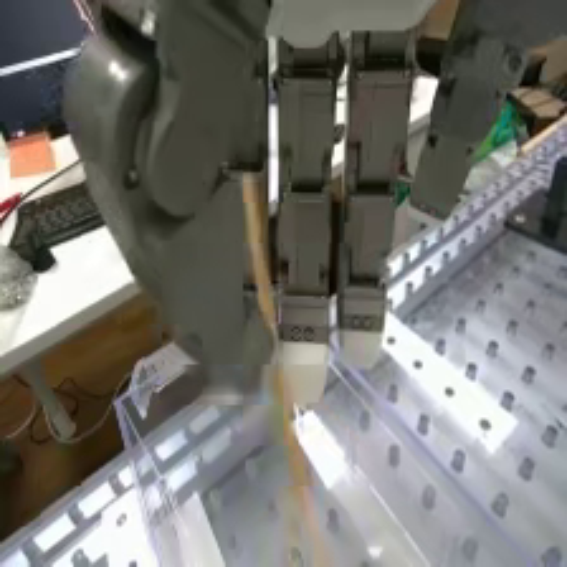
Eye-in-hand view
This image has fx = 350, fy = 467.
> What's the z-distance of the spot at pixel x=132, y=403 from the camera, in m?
0.181 m
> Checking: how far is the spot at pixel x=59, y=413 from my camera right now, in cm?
127.9 cm
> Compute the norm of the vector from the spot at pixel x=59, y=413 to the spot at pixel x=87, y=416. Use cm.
9.3 cm
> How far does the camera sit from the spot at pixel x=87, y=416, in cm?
133.0 cm
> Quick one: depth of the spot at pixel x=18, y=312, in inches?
18.8 in
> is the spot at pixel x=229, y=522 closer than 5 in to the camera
Nope
